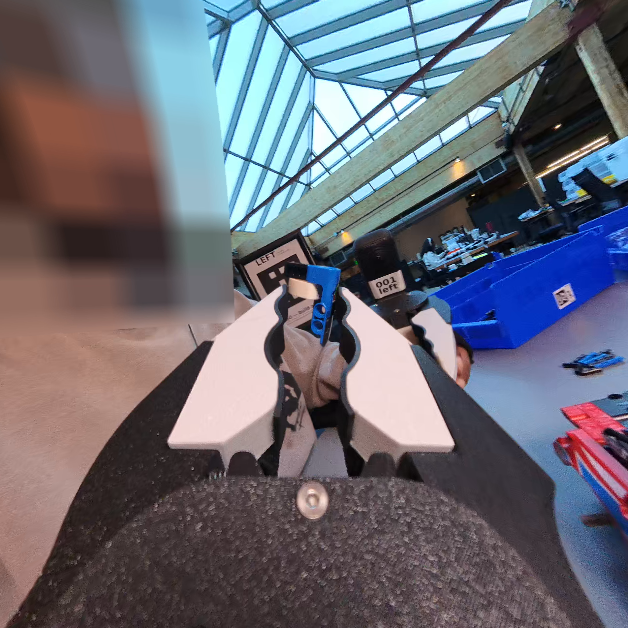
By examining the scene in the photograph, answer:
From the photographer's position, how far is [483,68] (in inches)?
164.63

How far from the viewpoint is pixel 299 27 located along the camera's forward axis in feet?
14.611

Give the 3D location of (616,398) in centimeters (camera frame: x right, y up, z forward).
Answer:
(18.6, -5.3, 16.2)

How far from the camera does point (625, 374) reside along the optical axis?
0.246 m

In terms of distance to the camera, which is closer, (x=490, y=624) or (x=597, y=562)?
(x=490, y=624)

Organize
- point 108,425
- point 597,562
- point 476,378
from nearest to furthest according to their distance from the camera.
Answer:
point 597,562, point 108,425, point 476,378

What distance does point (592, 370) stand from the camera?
0.873ft

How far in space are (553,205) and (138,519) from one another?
16.761 ft

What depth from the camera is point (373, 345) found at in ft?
0.304

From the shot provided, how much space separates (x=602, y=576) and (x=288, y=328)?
43.8 cm

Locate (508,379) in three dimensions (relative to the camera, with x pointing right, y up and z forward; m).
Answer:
(0.240, -0.082, 0.327)

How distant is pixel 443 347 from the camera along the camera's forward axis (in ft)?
0.683

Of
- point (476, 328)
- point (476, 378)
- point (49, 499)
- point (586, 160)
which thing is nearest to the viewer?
point (49, 499)

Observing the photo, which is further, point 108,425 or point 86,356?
point 86,356

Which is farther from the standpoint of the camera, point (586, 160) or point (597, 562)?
point (586, 160)

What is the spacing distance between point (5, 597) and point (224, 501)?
0.237 m

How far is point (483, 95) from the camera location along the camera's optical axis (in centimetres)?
424.4

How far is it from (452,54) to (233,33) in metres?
3.885

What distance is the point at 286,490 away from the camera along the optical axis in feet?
0.166

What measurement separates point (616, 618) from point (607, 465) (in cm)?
6.0

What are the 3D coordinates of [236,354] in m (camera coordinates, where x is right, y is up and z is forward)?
(-0.026, -0.014, 0.089)

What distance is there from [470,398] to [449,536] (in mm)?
38

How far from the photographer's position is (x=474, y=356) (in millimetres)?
435
